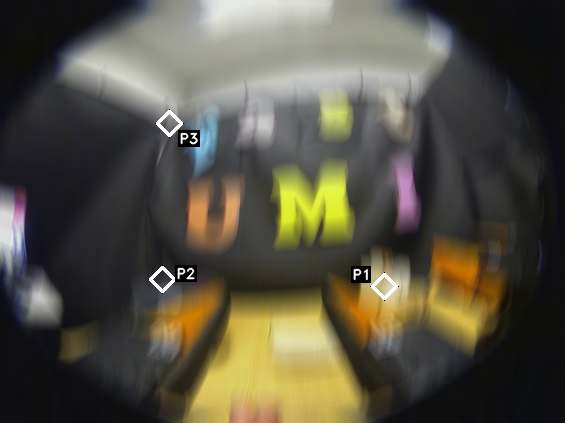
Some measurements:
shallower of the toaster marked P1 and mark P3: The toaster marked P1
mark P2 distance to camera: 79.4 cm
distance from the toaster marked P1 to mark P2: 103.2 cm
